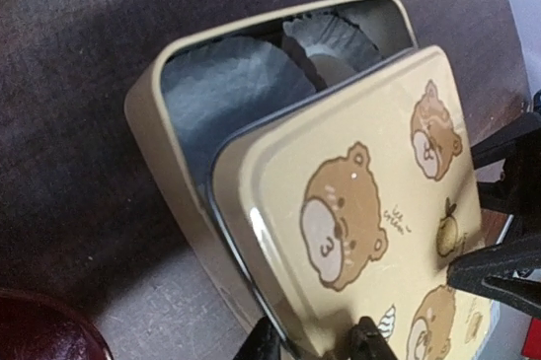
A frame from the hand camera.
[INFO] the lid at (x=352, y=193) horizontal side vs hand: Right
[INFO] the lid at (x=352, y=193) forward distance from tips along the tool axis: 1.7 cm
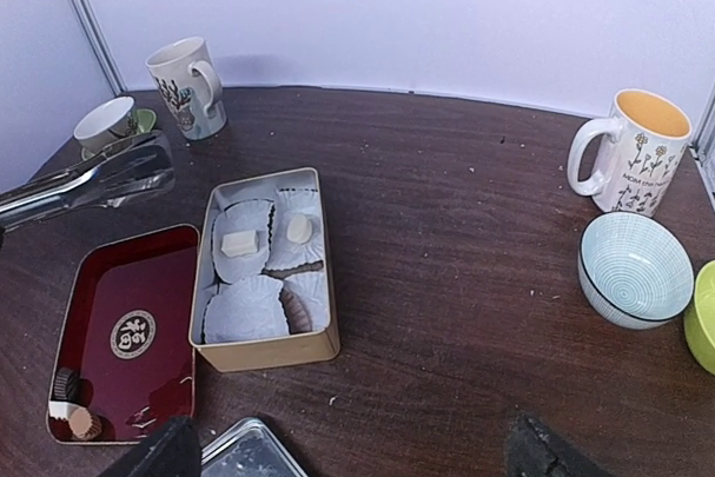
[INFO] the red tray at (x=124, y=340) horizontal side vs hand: Left
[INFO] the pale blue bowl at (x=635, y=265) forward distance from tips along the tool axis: 19.9 cm
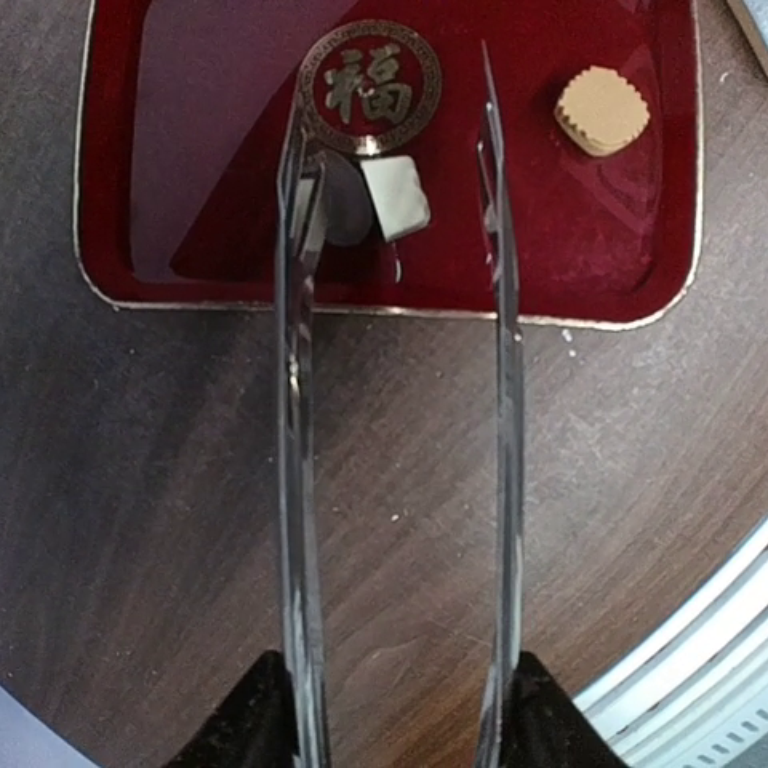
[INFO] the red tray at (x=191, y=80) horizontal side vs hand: Left
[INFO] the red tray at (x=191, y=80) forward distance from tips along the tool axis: 15.9 cm
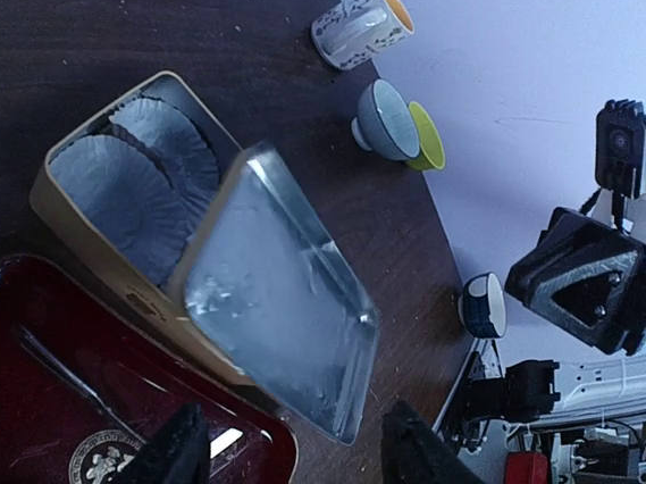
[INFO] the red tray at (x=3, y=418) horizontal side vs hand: Left
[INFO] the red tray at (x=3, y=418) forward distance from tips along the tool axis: 2.2 cm
